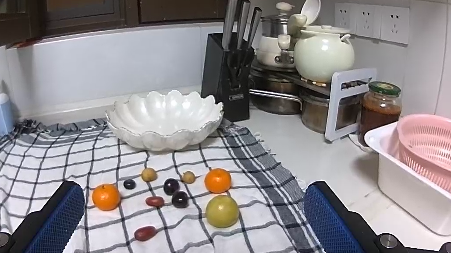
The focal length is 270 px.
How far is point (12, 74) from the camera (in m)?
0.639
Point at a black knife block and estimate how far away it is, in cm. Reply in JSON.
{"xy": [228, 84], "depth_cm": 68.7}
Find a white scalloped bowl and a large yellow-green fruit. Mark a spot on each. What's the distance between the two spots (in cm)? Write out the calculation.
White scalloped bowl: at (174, 121), depth ≈ 71.5 cm
Large yellow-green fruit: at (223, 210), depth ≈ 34.7 cm
Offset across the image ≈ 13.3 cm
Depth offset = 71.5 - 34.7 = 36.8 cm
Straight-line distance = √(offset across the image² + depth offset²) = √(13.3² + 36.8²) = 39.1 cm
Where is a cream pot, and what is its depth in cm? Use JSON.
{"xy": [322, 48], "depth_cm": 54.6}
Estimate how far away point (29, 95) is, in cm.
67.5
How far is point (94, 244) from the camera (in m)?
0.320
